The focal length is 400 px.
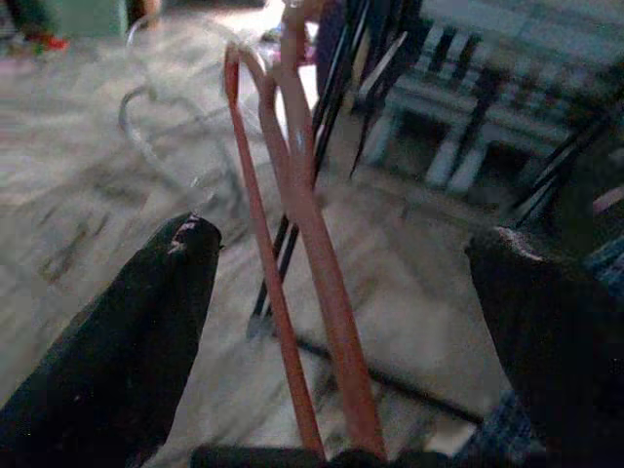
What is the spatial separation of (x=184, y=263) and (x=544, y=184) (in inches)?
54.63

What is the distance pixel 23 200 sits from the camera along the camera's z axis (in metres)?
1.040

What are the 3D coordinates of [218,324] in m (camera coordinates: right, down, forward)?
(-0.212, 0.212, 0.896)

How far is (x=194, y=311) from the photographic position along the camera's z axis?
85 millimetres

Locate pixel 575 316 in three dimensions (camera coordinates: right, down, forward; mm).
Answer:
(44, 14, 66)

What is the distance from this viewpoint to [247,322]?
2.988 feet

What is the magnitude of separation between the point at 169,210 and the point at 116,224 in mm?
140

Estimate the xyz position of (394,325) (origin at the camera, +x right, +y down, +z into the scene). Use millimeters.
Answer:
(199, 230, 962)

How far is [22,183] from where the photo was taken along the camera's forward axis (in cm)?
107.9

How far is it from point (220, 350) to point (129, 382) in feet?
2.773

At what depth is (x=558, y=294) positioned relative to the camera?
70 mm

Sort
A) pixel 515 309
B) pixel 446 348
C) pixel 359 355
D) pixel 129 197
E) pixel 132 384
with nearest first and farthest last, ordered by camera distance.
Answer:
pixel 132 384, pixel 515 309, pixel 359 355, pixel 446 348, pixel 129 197

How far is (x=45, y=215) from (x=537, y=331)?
47.10 inches

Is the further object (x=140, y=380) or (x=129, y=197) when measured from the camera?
(x=129, y=197)

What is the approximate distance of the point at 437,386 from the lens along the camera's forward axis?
875mm

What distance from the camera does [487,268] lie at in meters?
0.094

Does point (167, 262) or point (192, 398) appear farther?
point (192, 398)

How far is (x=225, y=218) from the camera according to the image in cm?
111.8

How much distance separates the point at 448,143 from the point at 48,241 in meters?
1.189

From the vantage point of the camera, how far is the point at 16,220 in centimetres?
99.1

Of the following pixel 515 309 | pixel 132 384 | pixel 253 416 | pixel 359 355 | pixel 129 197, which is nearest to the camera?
pixel 132 384

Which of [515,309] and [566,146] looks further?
[566,146]
